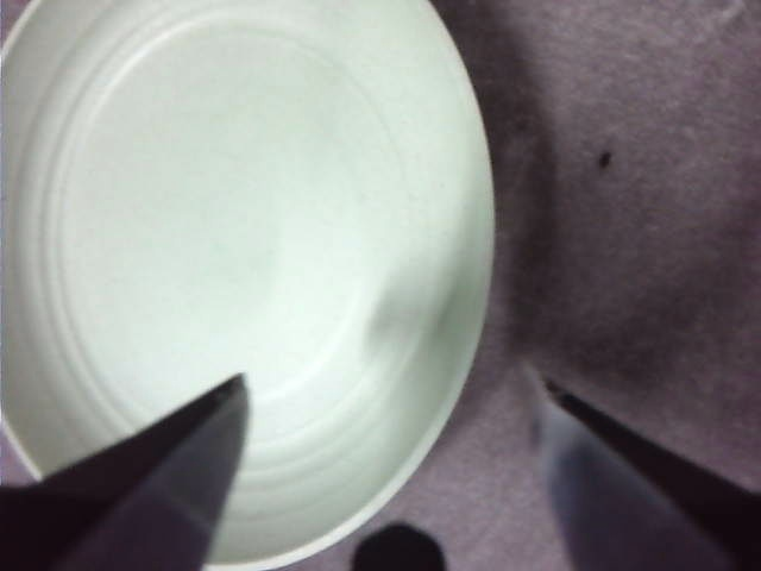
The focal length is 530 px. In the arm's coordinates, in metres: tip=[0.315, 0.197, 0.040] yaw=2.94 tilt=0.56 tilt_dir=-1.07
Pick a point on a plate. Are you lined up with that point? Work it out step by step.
Plate: at (246, 183)
Spot straight below the gripper: (408, 380)
Error right in the picture ≈ -0.058 m
Error up in the picture ≈ 0.060 m
Picture right, in the arm's axes = (cos(yaw), sin(yaw)) = (cos(2.94), sin(2.94)) = (-0.980, 0.200)
Picture up, in the arm's axes = (-sin(yaw), cos(yaw)) = (-0.200, -0.980)
Move = error right × picture right + error up × picture up = -0.058 × (-0.980, 0.200) + 0.060 × (-0.200, -0.980) = (0.045, -0.070) m
New position = tip + move = (0.315, 0.197) + (0.045, -0.070) = (0.360, 0.127) m
Length of the move = √(0.045² + (-0.070)²) = 0.083 m
Lined up (within 0.02 m)? 0.083 ≥ 0.02, so no
